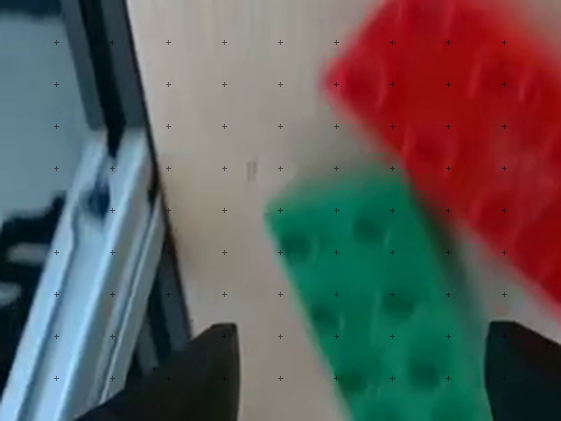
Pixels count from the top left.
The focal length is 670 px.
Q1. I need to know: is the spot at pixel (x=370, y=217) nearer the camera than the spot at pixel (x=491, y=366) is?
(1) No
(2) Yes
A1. 1

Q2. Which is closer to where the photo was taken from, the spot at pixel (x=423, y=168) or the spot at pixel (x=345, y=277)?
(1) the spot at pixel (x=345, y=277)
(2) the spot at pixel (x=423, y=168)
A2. 2

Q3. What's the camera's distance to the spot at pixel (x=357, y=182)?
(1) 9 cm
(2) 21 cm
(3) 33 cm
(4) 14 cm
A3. 4

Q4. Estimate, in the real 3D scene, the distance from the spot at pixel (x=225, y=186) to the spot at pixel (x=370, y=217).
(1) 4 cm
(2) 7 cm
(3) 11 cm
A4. 1

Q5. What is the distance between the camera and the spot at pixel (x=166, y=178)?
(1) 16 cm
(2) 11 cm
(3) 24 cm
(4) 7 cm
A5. 1

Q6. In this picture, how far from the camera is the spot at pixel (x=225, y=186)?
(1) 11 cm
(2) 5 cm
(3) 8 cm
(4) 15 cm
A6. 4

